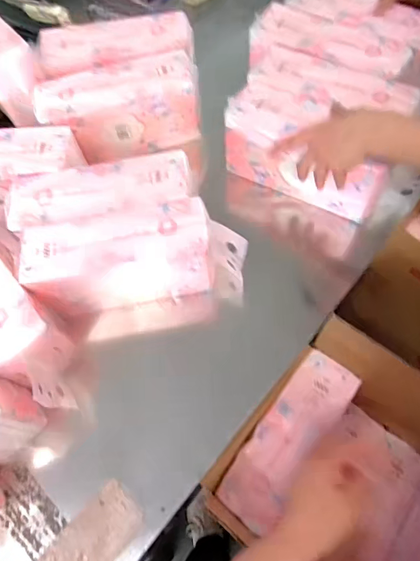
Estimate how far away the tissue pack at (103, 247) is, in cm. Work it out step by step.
Opposite edges: (18, 279), (208, 243)
True span ≈ 28.5 cm
Apparent span = √((208 - 18)² + (279 - 243)²) = 193 px
Focal length ≈ 410 px
Distance = focal length · true span / apparent span = 410 · 28.5 / 193 = 60.5 cm
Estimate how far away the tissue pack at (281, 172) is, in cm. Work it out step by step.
Opposite edges: (224, 121), (373, 204)
True span ≈ 27.5 cm
Apparent span = √((373 - 224)² + (204 - 121)²) = 171 px
Distance = focal length · true span / apparent span = 410 · 27.5 / 171 = 65.9 cm
